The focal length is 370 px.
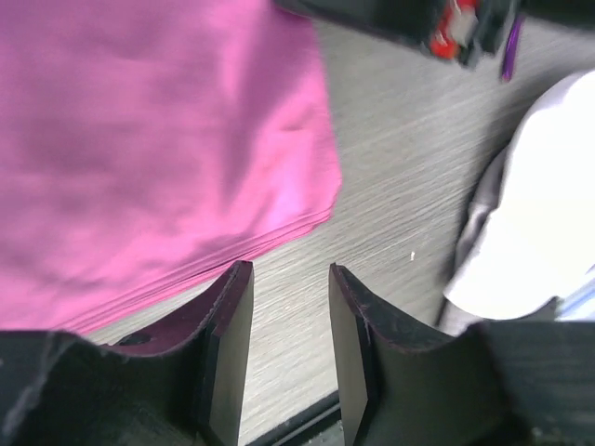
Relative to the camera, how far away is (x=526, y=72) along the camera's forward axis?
0.277m

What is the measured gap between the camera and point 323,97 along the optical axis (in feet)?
0.687

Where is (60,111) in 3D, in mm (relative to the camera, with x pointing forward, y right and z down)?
(157, -104, -49)

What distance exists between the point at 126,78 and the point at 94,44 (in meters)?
0.017

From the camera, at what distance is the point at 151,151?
18.0 cm

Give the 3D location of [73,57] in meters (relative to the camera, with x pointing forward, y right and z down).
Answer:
(0.153, -0.095, -0.071)

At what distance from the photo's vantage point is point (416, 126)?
0.813 feet

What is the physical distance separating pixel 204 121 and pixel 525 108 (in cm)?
25.7

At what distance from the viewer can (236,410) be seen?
10.8cm

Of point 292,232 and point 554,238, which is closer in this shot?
point 292,232

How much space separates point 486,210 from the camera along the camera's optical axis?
11.34 inches

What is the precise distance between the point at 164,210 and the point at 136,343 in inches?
5.19

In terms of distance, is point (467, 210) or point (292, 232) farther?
point (467, 210)

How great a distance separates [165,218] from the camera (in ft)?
0.639

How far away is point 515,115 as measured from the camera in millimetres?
289

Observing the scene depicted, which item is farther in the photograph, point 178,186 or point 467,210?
point 467,210

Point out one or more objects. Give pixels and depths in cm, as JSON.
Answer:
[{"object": "white cloth", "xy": [535, 214], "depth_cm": 29.0}, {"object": "napkin", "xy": [158, 139], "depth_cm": 17.9}]

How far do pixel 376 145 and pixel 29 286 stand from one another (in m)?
0.210
